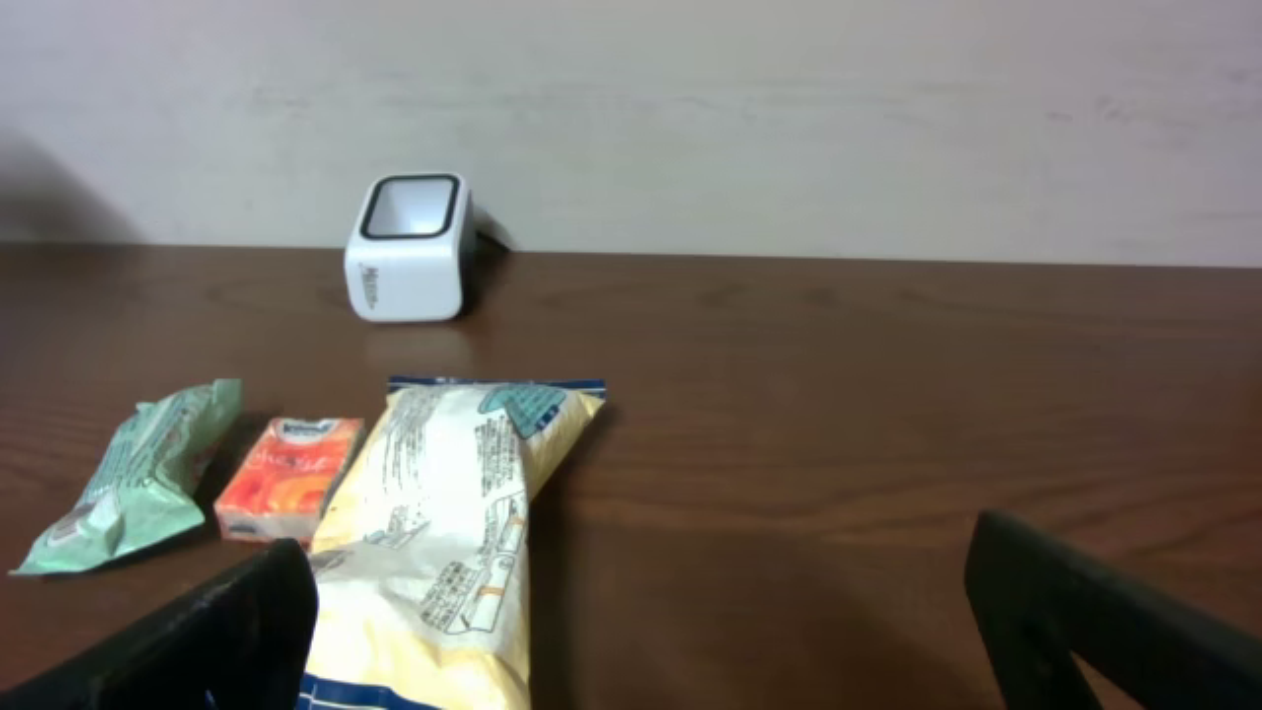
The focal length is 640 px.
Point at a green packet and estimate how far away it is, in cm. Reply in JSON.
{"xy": [139, 509], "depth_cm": 29.7}
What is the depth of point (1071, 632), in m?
0.070
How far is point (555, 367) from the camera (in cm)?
44.3
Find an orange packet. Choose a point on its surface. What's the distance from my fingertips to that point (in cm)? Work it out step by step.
Where the fingertips would meet: pixel (623, 587), depth ≈ 9.5 cm
Orange packet: pixel (296, 462), depth ≈ 32.1 cm
Ahead = object depth − fingertip depth = 32.1 − 9.5 = 22.6 cm
Right of the fingertips ≈ -16.6 cm
Down from the fingertips ≈ 2.1 cm
Total distance = √(ahead² + right² + down²) = √(22.6² + (-16.6)² + 2.1²) = 28.1 cm
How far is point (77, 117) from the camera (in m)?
0.585
